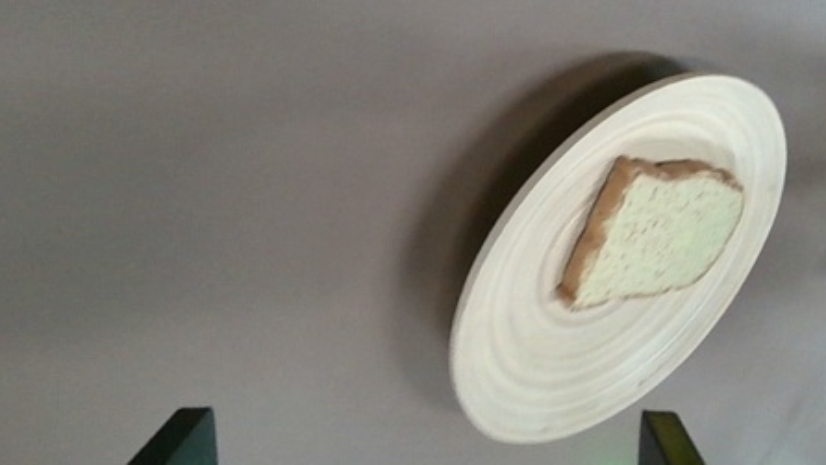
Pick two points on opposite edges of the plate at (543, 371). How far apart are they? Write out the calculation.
Physical span ~ 29.2 cm
Edges: (476, 427), (757, 89)
Apparent span = sqrt((757 - 476)**2 + (427 - 89)**2) = 440 px
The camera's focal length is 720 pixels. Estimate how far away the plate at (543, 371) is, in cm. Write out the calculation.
Distance = focal length * physical span / apparent span = 720 * 29.2 / 440 = 47.8 cm
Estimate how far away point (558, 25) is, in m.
0.406
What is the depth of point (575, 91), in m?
0.441
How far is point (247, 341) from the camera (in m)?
0.391
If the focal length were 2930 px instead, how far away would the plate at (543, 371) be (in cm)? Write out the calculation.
Distance = focal length * physical span / apparent span = 2930 * 29.2 / 440 = 194.4 cm
